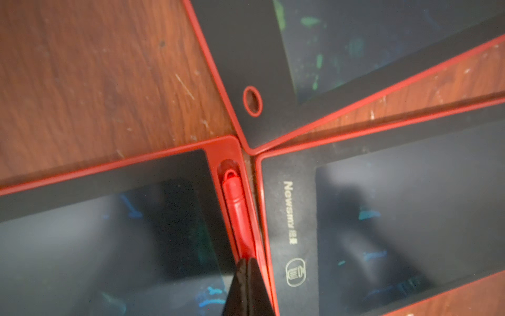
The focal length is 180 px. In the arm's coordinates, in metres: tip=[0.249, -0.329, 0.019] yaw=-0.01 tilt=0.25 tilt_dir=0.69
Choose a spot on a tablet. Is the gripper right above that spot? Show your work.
Tablet: at (383, 202)
Going straight down, the gripper lands at: (248, 258)
Error right in the picture ≈ 0.079 m
Error up in the picture ≈ 0.025 m
Picture right, in the arm's axes = (cos(yaw), sin(yaw)) = (cos(-0.01), sin(-0.01)) = (1.000, -0.010)
Picture up, in the arm's axes = (-sin(yaw), cos(yaw)) = (0.010, 1.000)
Move = error right · picture right + error up · picture up = 0.079 · (1.000, -0.010) + 0.025 · (0.010, 1.000) = (0.079, 0.024) m
Goal = tip + move = (0.249, -0.329) + (0.079, 0.024) = (0.328, -0.305) m
Distance to move = √(0.079² + 0.024²) = 0.083 m
Lined up (within 0.02 m)? 0.083 ≥ 0.02, so no
